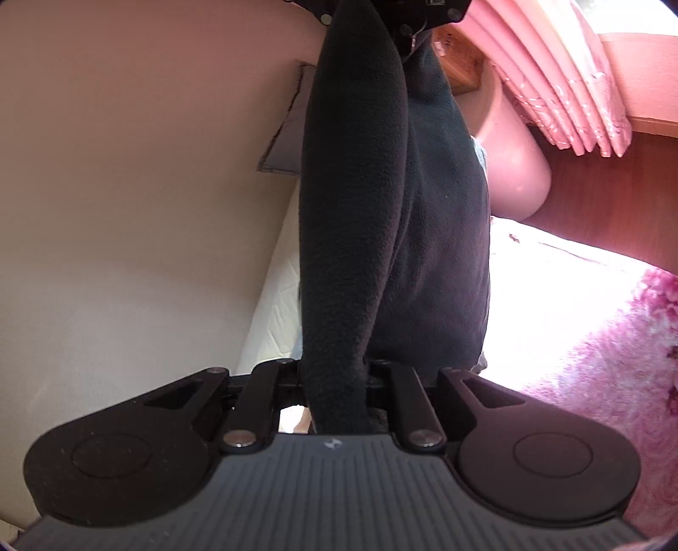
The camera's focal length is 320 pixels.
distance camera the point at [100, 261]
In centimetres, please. Close to 72.6 centimetres.
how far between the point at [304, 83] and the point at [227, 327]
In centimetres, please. ~78.2 centimetres
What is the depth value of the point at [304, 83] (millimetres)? Estimated at 696 millimetres.
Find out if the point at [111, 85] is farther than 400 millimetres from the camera Yes
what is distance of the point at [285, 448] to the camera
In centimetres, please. 6.2 centimetres, roughly.
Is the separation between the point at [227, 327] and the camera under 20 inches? No
